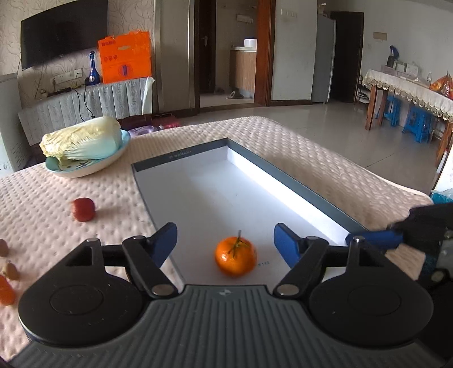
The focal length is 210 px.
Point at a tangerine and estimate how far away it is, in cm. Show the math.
Pixel: (235, 254)
Opposite edges: (217, 265), (254, 246)
Size in the image = √((254 - 217)² + (265 - 246)²) = 42 px
Actual size ≈ 3.8 cm
Distance = focal length · actual size / size in the image = 210 · 3.8 / 42 = 19.0 cm
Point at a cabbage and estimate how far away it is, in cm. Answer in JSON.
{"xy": [95, 138], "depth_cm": 34.2}
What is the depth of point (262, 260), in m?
0.206
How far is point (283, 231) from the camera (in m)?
0.123
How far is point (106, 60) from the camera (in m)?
1.235
